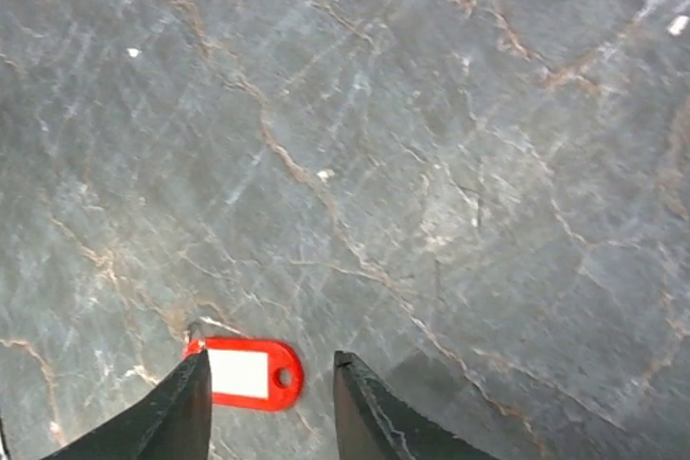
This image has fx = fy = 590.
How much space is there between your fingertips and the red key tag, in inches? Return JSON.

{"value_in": 1.5}

